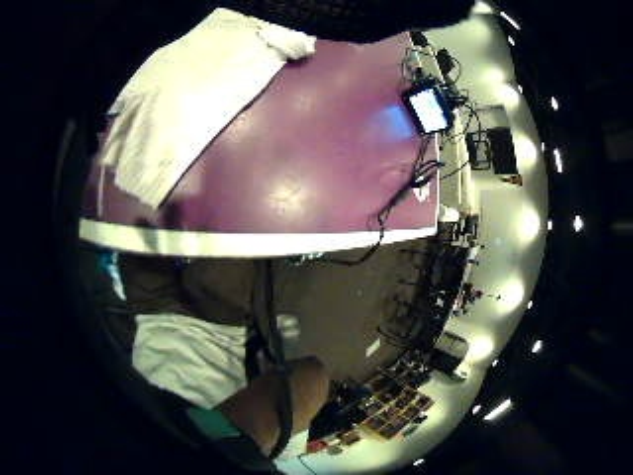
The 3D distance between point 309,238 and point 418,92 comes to 52.2 cm.
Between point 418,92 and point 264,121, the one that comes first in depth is point 264,121.
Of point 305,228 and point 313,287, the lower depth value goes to point 305,228.
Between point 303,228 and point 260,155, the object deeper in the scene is point 303,228.
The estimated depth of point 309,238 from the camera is 24.0 cm.
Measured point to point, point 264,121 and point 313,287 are 139.8 cm apart.
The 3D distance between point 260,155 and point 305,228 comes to 12.7 cm.
